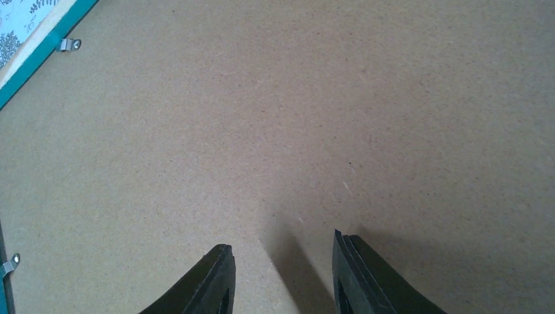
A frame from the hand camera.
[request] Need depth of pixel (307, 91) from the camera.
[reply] I'd say 125 mm.
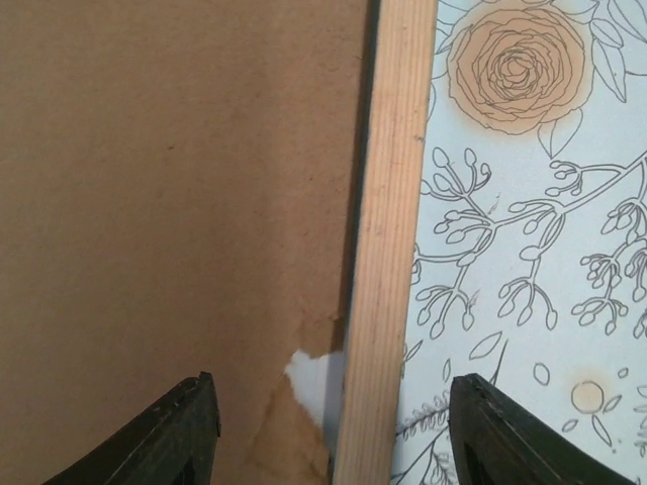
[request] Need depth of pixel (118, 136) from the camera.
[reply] I'd say 135 mm.
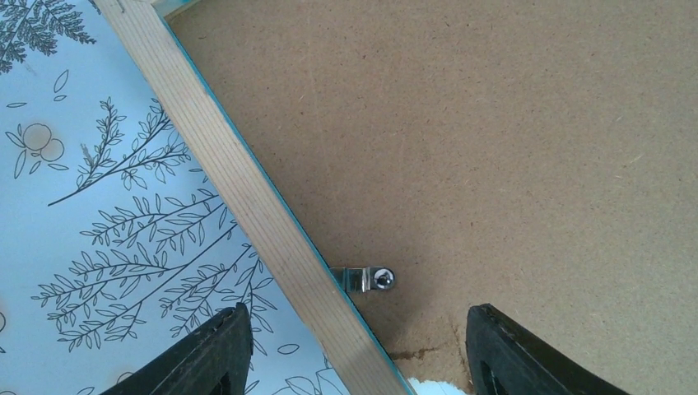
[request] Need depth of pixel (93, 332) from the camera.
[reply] I'd say 124 mm.
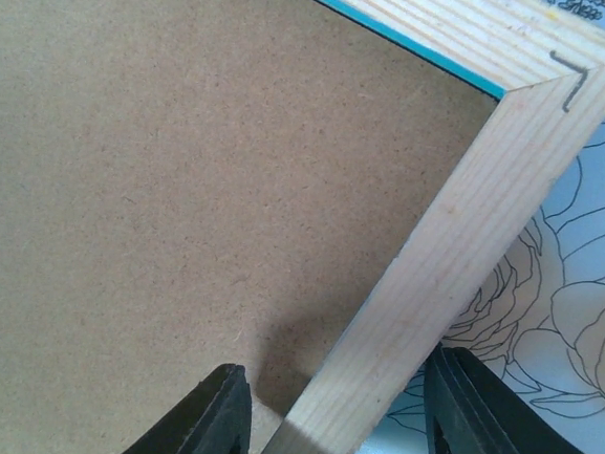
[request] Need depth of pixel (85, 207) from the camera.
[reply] I'd say 127 mm.
